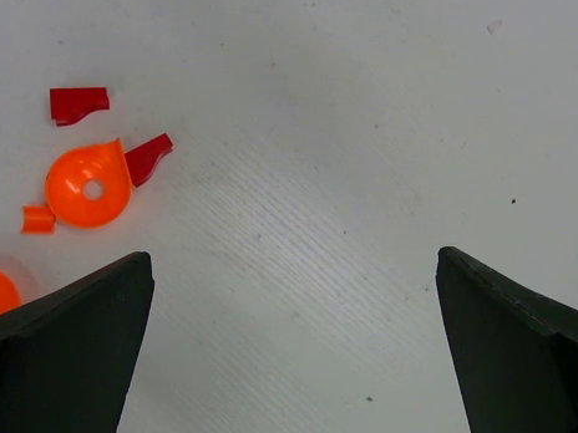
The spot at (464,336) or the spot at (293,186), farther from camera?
spot at (293,186)
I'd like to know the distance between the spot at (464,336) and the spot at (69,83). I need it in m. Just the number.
0.284
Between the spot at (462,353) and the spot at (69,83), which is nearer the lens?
spot at (462,353)
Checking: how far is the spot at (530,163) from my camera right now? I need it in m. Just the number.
0.392
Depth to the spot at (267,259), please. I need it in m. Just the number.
0.329
